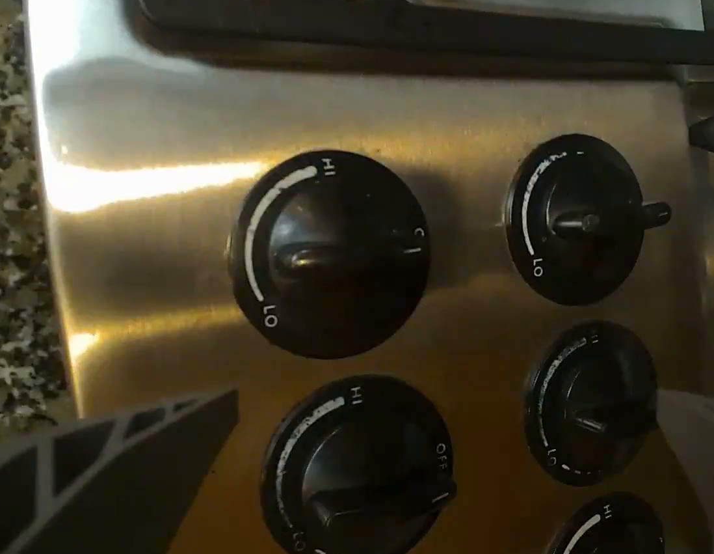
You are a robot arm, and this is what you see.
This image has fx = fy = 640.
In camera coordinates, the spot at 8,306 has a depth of 0.191m.
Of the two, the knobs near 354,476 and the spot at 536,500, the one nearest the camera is the knobs near 354,476.
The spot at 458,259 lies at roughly 0.228m from the camera.
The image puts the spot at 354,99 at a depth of 0.212m.
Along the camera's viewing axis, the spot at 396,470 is 0.215m out.
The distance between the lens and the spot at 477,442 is 0.236m.
